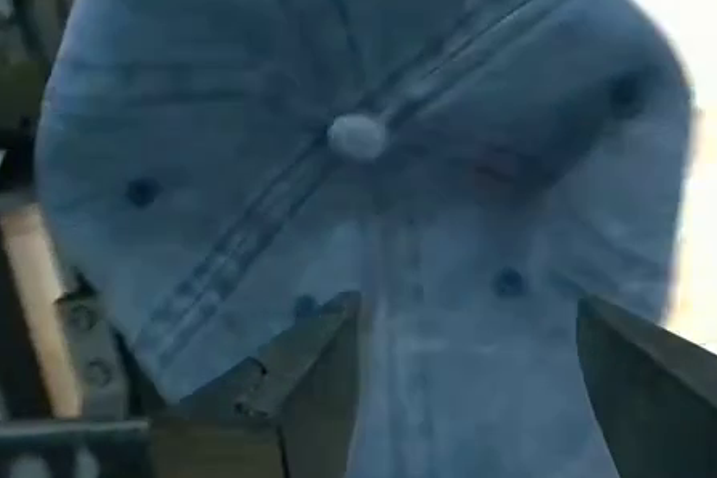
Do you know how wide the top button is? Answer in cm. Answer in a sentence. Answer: The top button is approximately 1.7 centimetres in width.
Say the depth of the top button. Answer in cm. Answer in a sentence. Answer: The distance from the camera to the top button is 15.0 centimetres.
